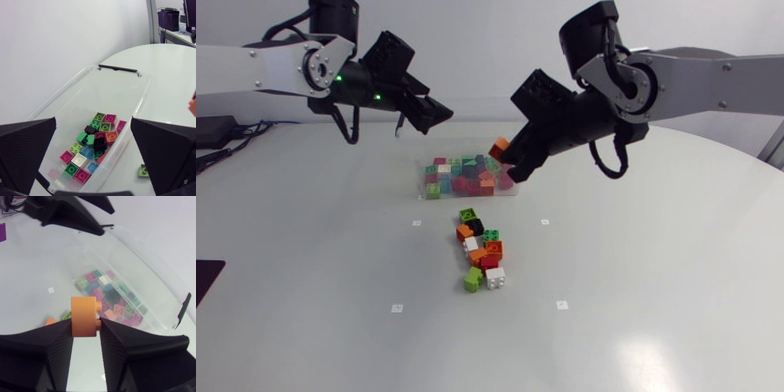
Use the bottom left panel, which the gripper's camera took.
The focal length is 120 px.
In the real world, how wide is the orange brick @ x=84, y=316 in cm? Answer: 2.0 centimetres.
Find the distance between the orange brick @ x=84, y=316 and the camera. Give it in cm. Answer: 9.2 centimetres.
I'd like the real length of the orange brick @ x=84, y=316, please. Give it in cm. Answer: 3.1 centimetres.
